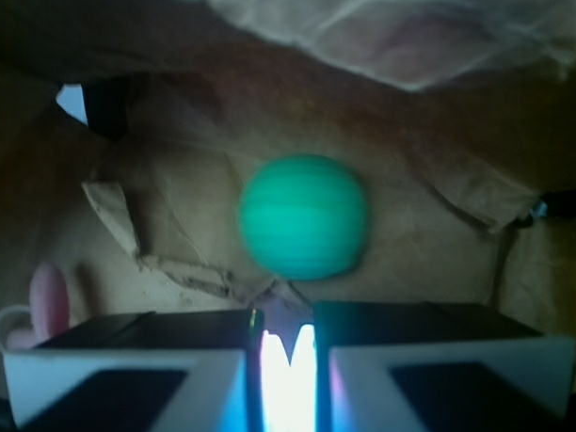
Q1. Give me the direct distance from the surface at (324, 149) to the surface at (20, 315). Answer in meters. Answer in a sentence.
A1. The direct distance between the surface at (324, 149) and the surface at (20, 315) works out to 0.130 m.

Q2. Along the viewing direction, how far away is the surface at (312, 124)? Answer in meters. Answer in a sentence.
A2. The camera is separated from the surface at (312, 124) by 0.118 m.

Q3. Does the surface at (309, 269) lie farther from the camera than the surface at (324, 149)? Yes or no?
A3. no

